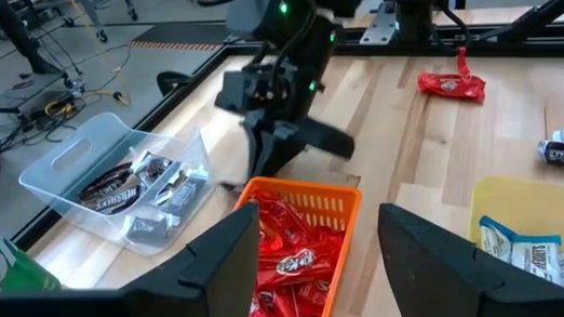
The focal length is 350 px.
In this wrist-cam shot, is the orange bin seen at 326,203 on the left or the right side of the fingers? Right.
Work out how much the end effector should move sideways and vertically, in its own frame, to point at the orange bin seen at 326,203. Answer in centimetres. 2.5 cm to the right; 9.9 cm down.
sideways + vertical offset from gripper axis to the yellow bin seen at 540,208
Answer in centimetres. 19.3 cm to the right; 7.9 cm down.
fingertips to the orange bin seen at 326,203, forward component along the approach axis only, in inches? About 7.8 in.
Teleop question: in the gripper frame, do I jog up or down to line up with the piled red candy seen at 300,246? Down.
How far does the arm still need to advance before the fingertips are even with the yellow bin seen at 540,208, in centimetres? About 15.3 cm.
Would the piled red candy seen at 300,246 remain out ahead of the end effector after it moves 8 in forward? No.
